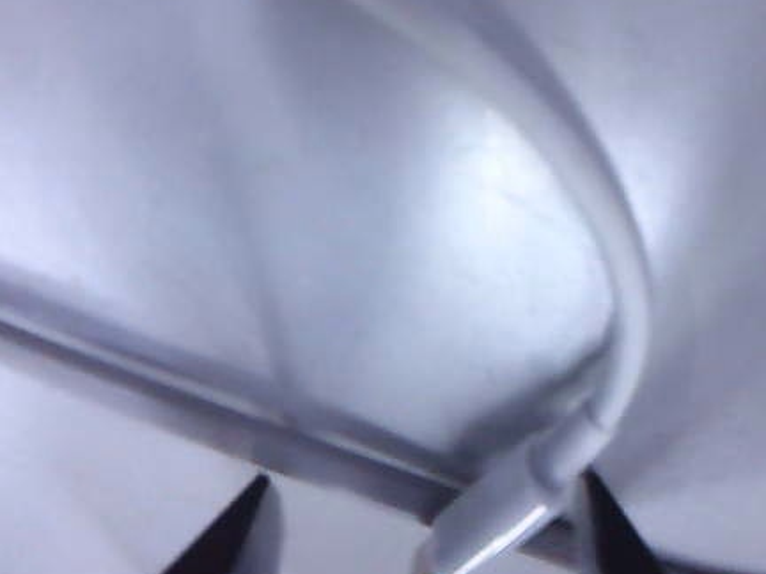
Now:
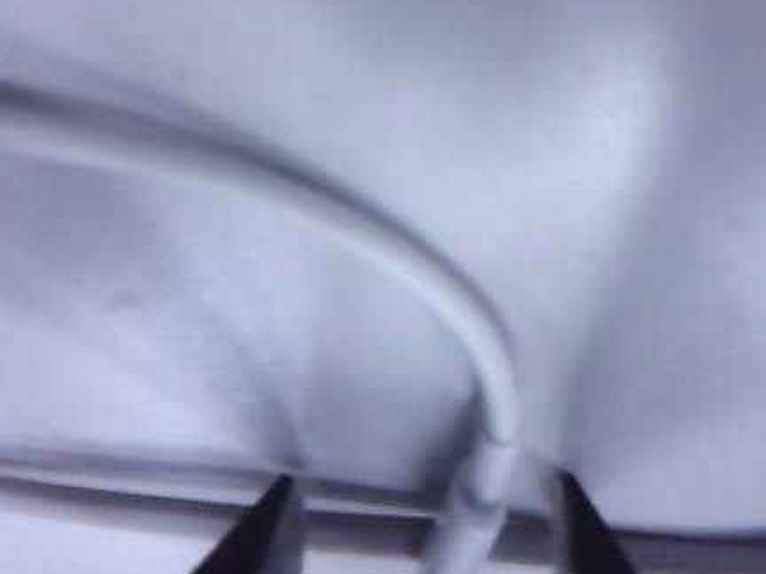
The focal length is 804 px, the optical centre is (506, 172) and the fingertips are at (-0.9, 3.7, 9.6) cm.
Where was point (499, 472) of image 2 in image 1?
[582, 455]
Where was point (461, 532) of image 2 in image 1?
[523, 504]
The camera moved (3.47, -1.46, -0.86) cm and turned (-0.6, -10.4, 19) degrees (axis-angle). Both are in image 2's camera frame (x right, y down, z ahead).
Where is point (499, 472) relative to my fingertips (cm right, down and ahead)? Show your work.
Match in image 1: (582, 455)
Lens distortion: small
With the camera's turn undone = (582, 455) rotated by (0.6, 10.4, -19) degrees = (822, 392)
Disparity in x = 822 − 499 = 323 px
Pixels from centre = 822 − 506 = 316 px
Depth = (focal length × move right − pixels from centre × move ahead) ÷ disparity = (804 × 3.47 − 316 × (-0.86)) ÷ 323 = (2789.88 − (-271.76)) ÷ 323 = 3061.64 ÷ 323 = 9.5 cm
Right of the camera = (x − centre x) × depth ÷ focal length = (499 − 506) × 9.5 ÷ 804 = -0.1 cm
Down from the camera = (y − centre y) × depth ÷ focal length = (472 − 172) × 9.5 ÷ 804 = 3.5 cm
Offset = (right, down, depth) − fingertips = (-0.1, 3.5, 9.5) − (-0.9, 3.7, 9.6) = (0.8, -0.2, -0.1) cm
Would closing now pinch that exact spot? yes
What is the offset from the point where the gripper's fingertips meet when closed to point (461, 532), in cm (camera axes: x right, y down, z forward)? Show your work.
Match in image 1: (523, 504)
Lens distortion: small
With the camera's turn undone = (523, 504) rotated by (0.6, 10.4, -19) degrees = (778, 456)
Disparity in x = 778 − 461 = 317 px
Pixels from centre = 778 − 506 = 272 px
Depth = (focal length × move right − pixels from centre × move ahead) ÷ disparity = (804 × 3.47 − 272 × (-0.86)) ÷ 317 = (2789.88 − (-233.92)) ÷ 317 = 3023.8 ÷ 317 = 9.5 cm
Right of the camera = (x − centre x) × depth ÷ focal length = (461 − 506) × 9.5 ÷ 804 = -0.5 cm
Down from the camera = (y − centre y) × depth ÷ focal length = (532 − 172) × 9.5 ÷ 804 = 4.3 cm
Offset = (right, down, depth) − fingertips = (-0.5, 4.3, 9.5) − (-0.9, 3.7, 9.6) = (0.4, 0.6, -0.1) cm
Would closing now pinch that exact spot? yes
